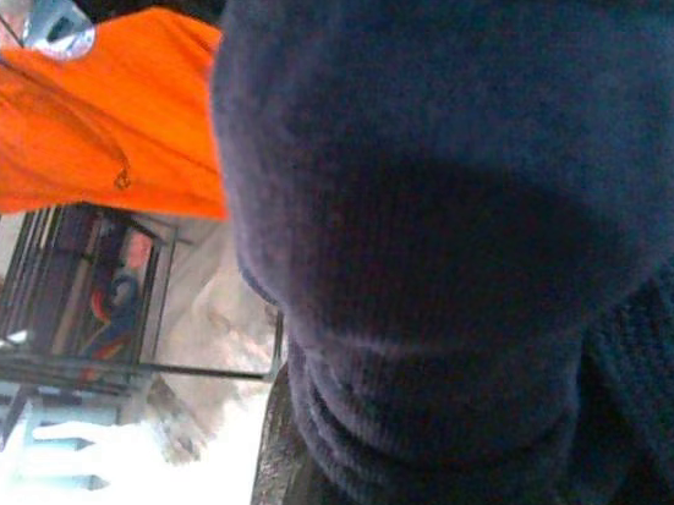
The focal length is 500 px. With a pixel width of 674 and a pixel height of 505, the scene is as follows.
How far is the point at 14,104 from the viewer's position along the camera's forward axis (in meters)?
0.619

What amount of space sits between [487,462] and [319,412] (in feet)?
0.069

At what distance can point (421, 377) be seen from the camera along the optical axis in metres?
0.057

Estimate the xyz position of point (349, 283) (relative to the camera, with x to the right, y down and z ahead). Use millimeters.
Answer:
(2, 4, 61)

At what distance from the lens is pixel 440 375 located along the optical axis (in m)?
0.056

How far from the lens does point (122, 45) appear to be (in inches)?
23.33

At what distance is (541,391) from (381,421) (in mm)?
19

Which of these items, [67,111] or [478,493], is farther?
[67,111]

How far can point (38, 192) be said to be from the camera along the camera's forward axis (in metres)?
0.692

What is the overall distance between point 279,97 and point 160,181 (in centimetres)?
71.5

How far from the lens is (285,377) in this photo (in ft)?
0.247

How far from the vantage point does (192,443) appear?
1.268 metres

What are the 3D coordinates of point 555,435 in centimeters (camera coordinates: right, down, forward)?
(2.7, 2.3, 6.1)

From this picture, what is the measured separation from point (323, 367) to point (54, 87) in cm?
67.6

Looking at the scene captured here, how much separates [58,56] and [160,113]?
126 millimetres

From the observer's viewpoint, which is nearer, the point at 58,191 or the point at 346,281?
the point at 346,281

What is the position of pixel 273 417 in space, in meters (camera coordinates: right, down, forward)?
(-0.009, 0.023, 0.071)

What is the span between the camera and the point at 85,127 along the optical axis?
0.654 m

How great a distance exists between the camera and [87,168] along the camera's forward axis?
2.246 ft

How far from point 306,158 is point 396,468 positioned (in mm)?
38

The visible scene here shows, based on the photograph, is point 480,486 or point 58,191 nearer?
point 480,486
